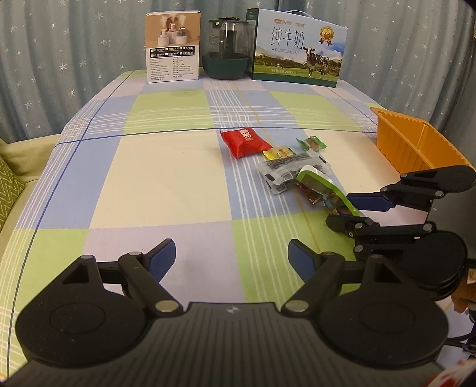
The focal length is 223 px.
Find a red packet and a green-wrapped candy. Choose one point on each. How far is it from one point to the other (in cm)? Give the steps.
Red packet: pixel (246, 142), depth ≈ 27.5 cm
Green-wrapped candy: pixel (310, 142), depth ≈ 30.7 cm
Gap across the image ≈ 9.8 cm
Depth gap = 30.7 − 27.5 = 3.2 cm
Total distance = √(gap across the image² + depth gap²) = √(9.8² + 3.2²) = 10.3 cm
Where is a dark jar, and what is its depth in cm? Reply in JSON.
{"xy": [227, 49], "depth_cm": 47.6}
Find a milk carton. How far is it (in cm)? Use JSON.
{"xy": [297, 47], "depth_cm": 49.5}
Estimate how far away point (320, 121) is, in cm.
39.1
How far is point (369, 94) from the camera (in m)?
0.82
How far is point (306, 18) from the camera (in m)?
0.44
